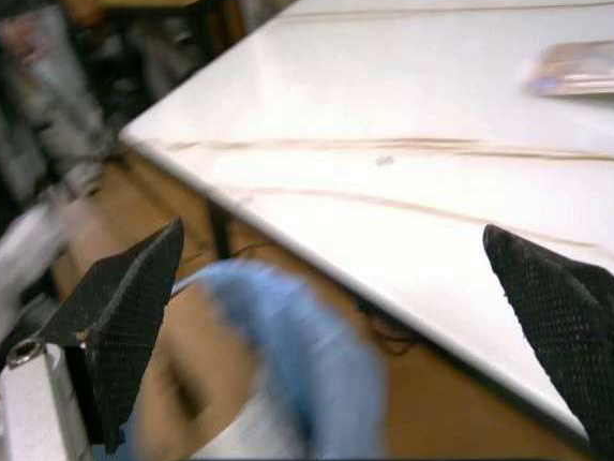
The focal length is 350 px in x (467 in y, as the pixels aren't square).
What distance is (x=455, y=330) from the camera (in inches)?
9.55

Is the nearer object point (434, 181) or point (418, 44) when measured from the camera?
point (434, 181)

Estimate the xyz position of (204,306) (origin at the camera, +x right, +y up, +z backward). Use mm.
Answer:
(-80, -43, -263)

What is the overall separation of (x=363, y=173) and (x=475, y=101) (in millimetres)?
152

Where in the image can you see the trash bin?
[279,362]

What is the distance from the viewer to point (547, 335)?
0.091 meters

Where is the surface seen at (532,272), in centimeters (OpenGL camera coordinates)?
(6.2, -0.9, -9.6)

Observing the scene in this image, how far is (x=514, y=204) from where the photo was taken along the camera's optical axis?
11.69 inches

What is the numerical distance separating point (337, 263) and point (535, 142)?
21.4cm

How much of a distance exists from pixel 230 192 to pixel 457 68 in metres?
0.316

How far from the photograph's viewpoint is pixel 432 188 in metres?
0.331

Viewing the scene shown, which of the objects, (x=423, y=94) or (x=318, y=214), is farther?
(x=423, y=94)

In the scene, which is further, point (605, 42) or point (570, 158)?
point (605, 42)

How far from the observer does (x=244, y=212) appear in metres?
0.376

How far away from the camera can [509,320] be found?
0.781ft

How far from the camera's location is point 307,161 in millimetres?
405

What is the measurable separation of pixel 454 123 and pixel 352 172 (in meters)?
0.122

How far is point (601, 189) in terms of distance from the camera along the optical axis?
0.285 m
